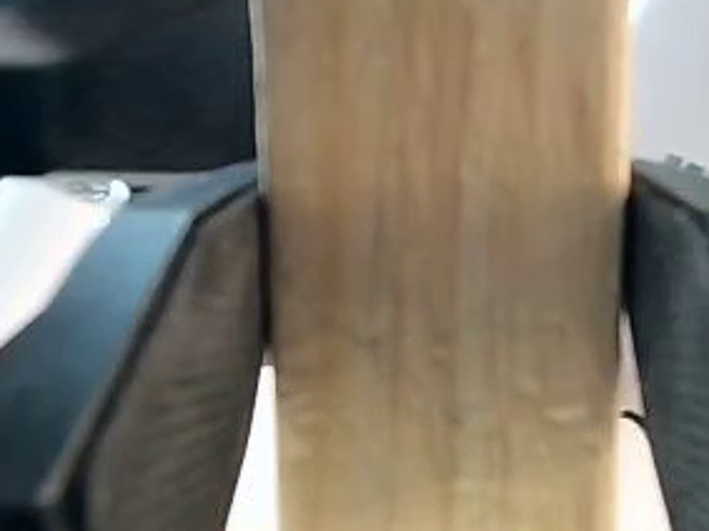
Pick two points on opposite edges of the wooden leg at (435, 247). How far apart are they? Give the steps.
Real size: about 4.0 cm
Opposite edges: (272, 243), (618, 252)
Size in the image = sqrt((618 - 272)^2 + (252 - 243)^2) = 346 px
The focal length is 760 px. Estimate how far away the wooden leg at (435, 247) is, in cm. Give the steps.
Distance = focal length * real size / size in the image = 760 * 4.0 / 346 = 8.8 cm
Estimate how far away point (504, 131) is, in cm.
8.5
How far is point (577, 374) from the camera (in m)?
0.09
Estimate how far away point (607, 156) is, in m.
0.09
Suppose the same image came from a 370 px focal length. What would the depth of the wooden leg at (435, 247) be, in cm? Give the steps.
Distance = focal length * real size / size in the image = 370 * 4.0 / 346 = 4.3 cm
